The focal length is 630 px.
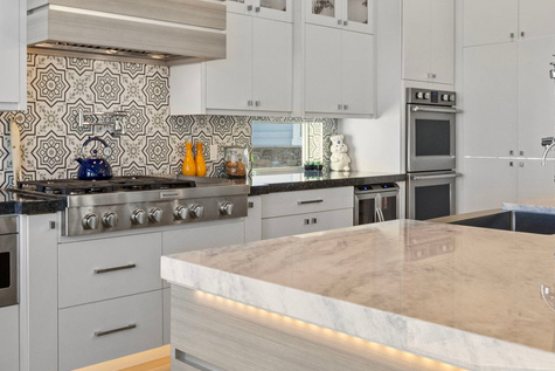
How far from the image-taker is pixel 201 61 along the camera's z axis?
12.2 ft

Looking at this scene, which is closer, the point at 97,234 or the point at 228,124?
the point at 97,234

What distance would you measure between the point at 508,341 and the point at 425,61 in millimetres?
4329

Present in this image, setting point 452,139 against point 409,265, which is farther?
point 452,139

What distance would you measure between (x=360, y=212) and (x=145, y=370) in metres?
1.86

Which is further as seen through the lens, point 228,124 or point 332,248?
point 228,124

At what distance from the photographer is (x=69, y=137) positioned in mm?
3392

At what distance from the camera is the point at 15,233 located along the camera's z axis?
8.60ft

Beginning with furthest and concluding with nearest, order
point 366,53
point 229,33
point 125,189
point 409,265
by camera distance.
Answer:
point 366,53
point 229,33
point 125,189
point 409,265

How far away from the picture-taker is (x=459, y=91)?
536 centimetres

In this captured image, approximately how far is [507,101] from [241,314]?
4.28 metres

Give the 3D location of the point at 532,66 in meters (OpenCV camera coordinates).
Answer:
(1.82, -0.89, 5.00)

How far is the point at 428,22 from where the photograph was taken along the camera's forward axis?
504 centimetres

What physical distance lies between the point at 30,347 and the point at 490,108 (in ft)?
12.8

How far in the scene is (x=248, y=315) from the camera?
1.32 m

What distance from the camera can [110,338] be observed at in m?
3.00

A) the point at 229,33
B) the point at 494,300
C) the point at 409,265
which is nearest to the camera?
the point at 494,300

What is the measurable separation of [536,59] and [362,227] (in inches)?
142

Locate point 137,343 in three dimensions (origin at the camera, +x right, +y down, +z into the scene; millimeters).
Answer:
(-704, 783, 3124)

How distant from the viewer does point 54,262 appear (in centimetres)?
274

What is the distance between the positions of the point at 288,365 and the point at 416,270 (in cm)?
33

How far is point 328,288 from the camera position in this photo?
119 cm

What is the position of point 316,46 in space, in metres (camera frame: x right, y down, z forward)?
(0.25, -0.96, 4.42)
